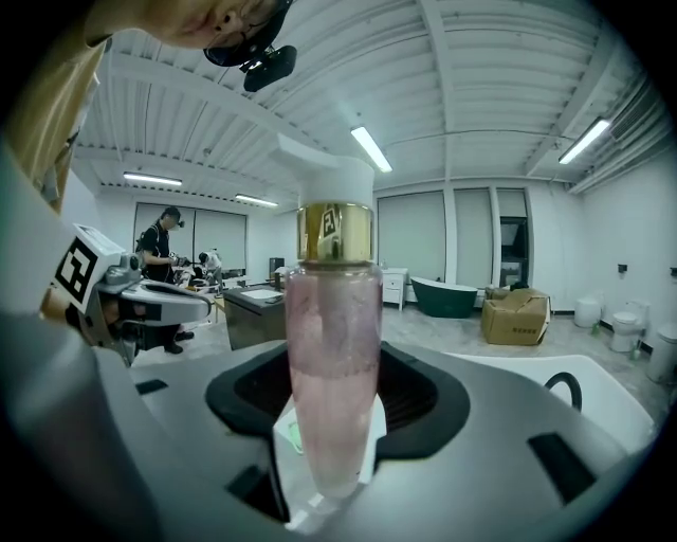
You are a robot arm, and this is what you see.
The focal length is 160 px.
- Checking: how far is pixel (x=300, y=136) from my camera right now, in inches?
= 73.1
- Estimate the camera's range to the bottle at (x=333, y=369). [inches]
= 2.9
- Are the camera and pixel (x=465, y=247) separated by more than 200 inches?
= no
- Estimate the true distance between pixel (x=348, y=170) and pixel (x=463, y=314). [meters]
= 3.357
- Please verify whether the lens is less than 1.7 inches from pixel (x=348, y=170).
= no
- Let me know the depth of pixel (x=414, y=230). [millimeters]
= 3355
